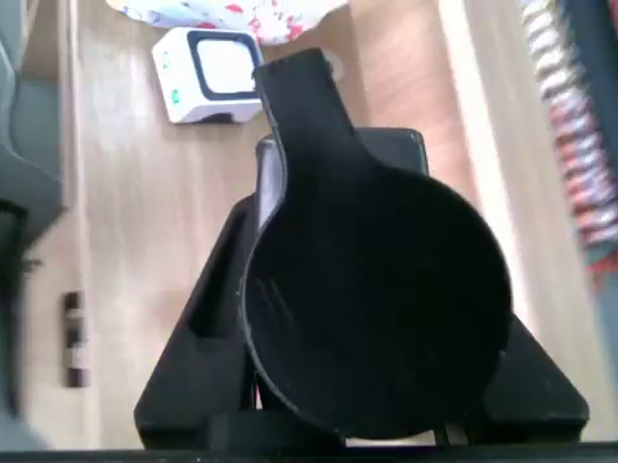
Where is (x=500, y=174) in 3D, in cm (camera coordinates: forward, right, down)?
(41.1, 18.4, -5.5)

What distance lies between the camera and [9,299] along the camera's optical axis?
89.3 centimetres

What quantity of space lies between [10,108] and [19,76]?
0.090 m

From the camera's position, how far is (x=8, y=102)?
0.963 metres

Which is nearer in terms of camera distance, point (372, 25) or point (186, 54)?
point (186, 54)

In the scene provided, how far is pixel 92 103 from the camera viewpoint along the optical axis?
0.418m

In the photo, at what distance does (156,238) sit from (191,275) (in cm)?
5.6

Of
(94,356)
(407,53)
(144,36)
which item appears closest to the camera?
(94,356)

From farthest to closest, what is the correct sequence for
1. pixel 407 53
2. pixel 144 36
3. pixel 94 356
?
pixel 407 53, pixel 144 36, pixel 94 356

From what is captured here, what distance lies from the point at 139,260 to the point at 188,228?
68mm

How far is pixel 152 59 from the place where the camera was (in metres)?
0.476

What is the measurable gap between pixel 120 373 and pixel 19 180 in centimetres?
79.0

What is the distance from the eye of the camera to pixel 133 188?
0.432m

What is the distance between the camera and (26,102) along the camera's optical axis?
99.0 cm

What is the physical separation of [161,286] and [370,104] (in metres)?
0.483

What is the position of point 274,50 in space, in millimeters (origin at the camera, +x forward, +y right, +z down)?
(598, -49, -260)

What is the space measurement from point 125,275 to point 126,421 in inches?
5.38

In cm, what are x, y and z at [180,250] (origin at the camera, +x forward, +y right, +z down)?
(45.5, -14.1, 2.0)

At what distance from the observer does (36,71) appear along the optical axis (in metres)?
0.978

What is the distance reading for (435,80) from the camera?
0.635 meters

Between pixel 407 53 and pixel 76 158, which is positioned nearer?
pixel 76 158

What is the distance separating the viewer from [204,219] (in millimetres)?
483

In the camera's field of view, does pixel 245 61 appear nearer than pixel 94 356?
No
